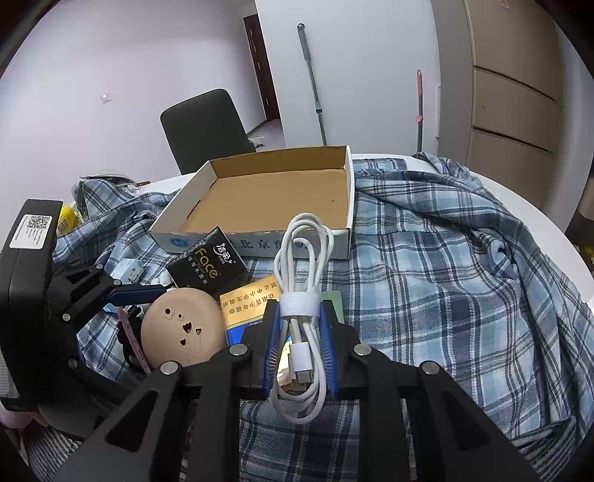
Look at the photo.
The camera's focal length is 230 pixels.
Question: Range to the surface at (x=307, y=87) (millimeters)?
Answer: ~1058 millimeters

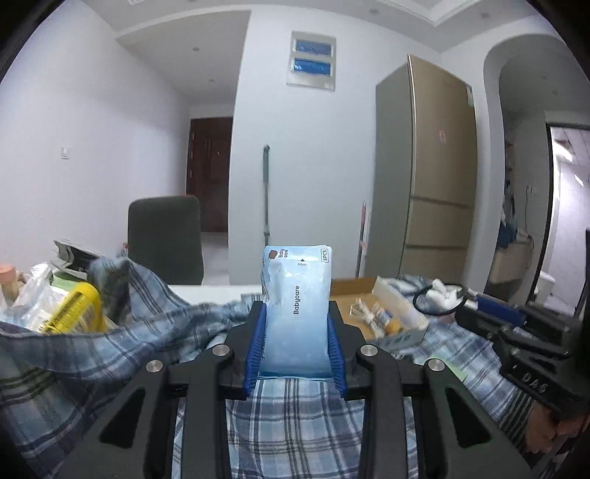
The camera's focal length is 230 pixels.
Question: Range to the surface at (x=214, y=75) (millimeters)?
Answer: ~2247 millimeters

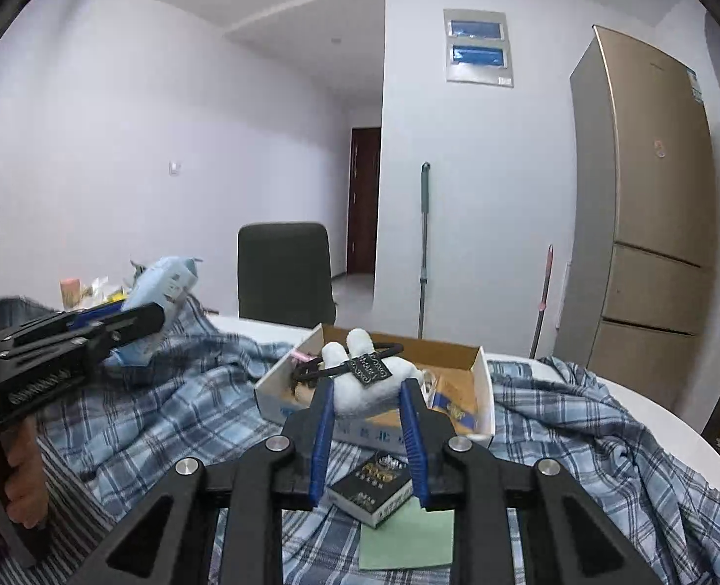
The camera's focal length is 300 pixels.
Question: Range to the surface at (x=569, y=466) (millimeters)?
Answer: ~213 millimeters

